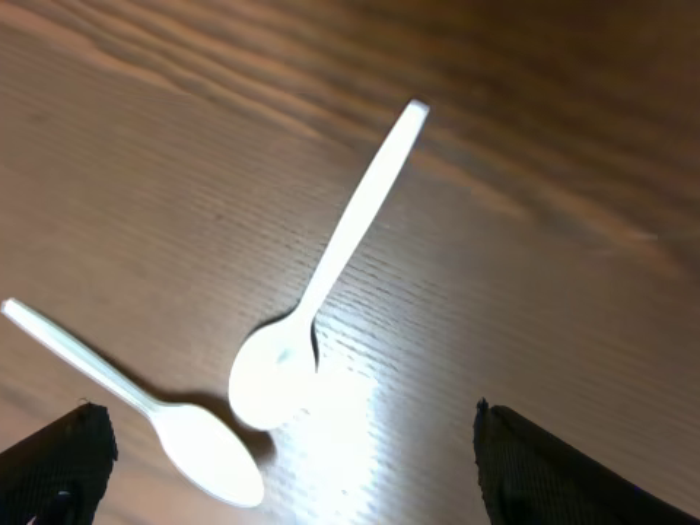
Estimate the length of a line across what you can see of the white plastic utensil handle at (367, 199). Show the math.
Physical size ≈ 10.2 cm
Opposite edges: (303, 317), (420, 102)
Size in the image = sqrt((420 - 303)^2 + (317 - 102)^2) = 245 px
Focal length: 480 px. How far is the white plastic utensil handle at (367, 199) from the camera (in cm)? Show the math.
Depth = focal length * physical size / size in the image = 480 * 10.2 / 245 = 20.0 cm
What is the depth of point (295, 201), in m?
0.205
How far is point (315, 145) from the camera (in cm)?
19.8
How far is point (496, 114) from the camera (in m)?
0.180
